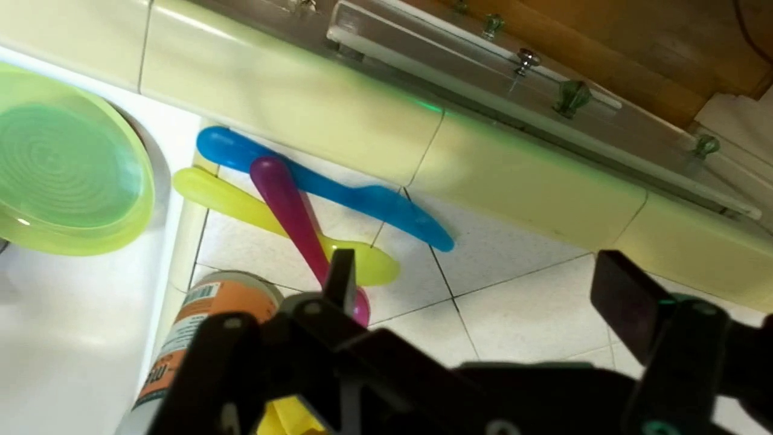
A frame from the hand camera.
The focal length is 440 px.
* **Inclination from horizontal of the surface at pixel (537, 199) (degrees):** 1
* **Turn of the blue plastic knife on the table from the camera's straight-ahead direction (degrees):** 58
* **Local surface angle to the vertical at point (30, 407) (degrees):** 86
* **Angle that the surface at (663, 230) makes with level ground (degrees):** 1
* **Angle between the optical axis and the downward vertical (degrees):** 33
